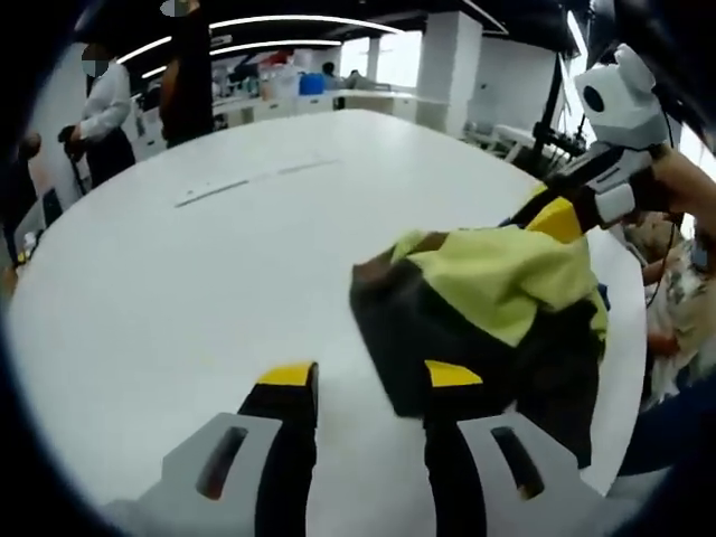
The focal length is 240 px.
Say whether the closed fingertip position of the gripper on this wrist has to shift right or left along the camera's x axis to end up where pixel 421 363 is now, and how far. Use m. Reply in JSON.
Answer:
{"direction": "right", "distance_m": 0.030}

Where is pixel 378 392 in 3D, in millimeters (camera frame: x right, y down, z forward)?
(6, 75, 124)

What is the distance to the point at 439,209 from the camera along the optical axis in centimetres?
28.3

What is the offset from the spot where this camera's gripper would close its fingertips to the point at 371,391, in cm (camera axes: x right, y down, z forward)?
(0.5, 2.3, 0.0)

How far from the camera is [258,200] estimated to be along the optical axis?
27.4 centimetres

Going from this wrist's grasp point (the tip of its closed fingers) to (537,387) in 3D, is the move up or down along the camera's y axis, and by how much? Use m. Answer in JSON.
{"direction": "down", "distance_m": 0.027}

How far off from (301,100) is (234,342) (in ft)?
7.84

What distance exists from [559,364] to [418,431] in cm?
10.1

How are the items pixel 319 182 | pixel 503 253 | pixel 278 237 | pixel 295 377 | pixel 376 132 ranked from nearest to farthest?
pixel 295 377, pixel 503 253, pixel 278 237, pixel 319 182, pixel 376 132

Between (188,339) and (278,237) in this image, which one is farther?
(278,237)

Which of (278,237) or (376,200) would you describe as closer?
(278,237)

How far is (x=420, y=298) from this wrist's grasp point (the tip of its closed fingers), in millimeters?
45

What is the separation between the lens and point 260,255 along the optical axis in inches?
7.94

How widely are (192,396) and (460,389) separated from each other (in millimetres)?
154

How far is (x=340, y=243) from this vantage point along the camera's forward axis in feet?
0.72

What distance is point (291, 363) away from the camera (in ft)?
0.44

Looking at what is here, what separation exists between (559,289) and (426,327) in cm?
8.3

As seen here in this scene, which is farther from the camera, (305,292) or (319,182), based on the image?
(319,182)

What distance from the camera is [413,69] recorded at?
3.46 m

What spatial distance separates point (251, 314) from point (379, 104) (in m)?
3.15

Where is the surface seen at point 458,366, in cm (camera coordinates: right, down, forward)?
(4.3, 4.9, 10.0)

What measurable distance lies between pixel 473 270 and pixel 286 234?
0.18 metres

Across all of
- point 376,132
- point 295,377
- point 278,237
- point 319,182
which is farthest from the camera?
point 376,132

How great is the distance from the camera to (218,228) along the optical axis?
228mm

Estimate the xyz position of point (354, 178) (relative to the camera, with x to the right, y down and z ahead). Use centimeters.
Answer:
(-2.0, -12.5, 33.2)

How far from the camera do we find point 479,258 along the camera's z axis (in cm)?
12.1

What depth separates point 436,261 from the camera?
0.14 metres
